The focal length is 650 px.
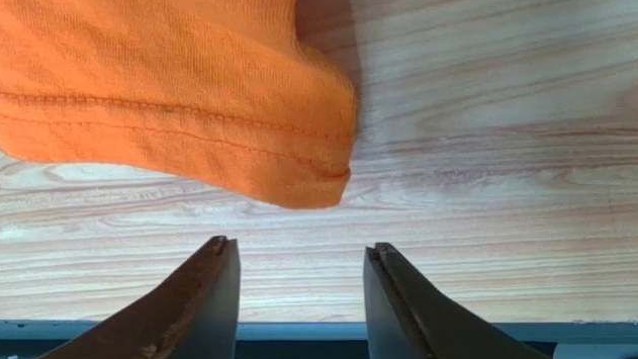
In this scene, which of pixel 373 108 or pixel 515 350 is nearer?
pixel 515 350

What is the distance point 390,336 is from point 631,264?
8.7cm

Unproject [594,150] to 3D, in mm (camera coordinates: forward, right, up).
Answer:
(139, 58, 6)

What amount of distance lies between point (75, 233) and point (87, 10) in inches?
3.60

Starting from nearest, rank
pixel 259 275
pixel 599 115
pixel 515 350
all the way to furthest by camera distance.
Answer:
pixel 515 350 < pixel 599 115 < pixel 259 275

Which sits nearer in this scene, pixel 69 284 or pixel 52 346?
pixel 69 284

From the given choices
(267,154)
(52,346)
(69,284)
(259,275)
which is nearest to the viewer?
(267,154)

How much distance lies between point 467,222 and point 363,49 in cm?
5.5

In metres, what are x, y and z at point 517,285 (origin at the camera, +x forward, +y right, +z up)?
(0.176, 0.053, -0.028)

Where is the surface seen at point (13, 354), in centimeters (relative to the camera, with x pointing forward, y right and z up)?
(29.1, -13.9, -7.9)

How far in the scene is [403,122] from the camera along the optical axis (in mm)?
145

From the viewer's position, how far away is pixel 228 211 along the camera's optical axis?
7.16 inches

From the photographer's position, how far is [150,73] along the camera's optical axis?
5.83 inches

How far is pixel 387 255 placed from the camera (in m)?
0.13

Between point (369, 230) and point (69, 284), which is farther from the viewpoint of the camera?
point (69, 284)

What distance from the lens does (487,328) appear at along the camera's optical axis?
0.09 m

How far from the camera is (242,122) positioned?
0.15m

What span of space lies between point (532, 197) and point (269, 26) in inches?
2.92

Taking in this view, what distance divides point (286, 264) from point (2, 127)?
0.09 meters

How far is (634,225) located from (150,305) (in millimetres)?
111

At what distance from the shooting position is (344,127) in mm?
145

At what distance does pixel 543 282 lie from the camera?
173mm

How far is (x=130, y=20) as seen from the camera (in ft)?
0.46
